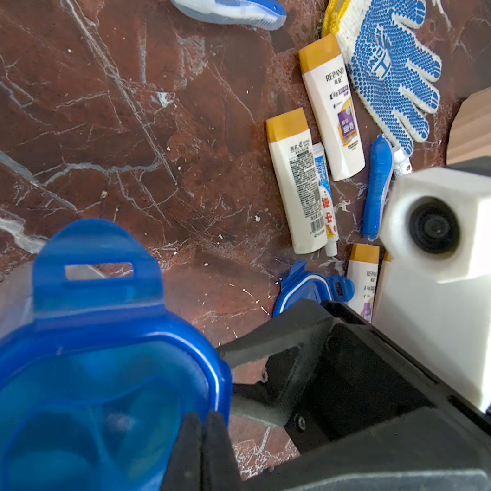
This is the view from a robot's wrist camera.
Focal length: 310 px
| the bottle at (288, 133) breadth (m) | 0.036 |
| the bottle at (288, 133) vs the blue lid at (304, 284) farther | blue lid |
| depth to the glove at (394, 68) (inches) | 13.6 |
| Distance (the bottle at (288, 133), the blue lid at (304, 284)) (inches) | 5.4 |
